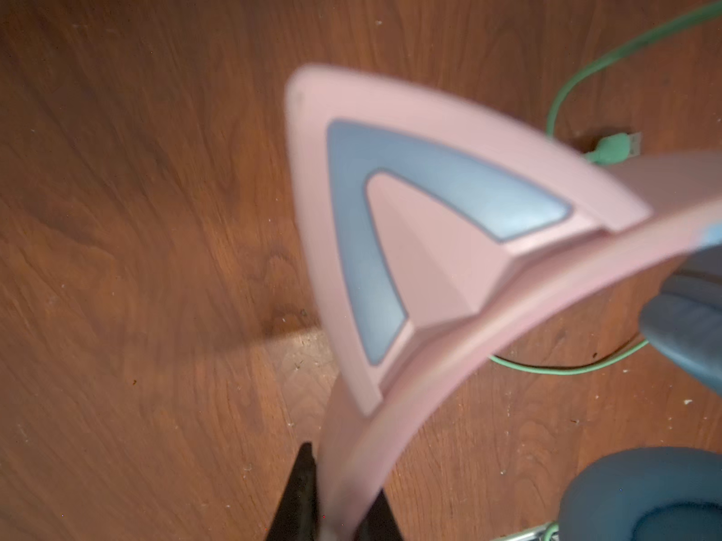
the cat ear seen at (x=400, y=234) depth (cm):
5.8
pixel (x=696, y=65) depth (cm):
18.6
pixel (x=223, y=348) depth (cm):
17.0
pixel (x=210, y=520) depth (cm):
20.9
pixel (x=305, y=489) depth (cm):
7.3
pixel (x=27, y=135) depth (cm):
11.9
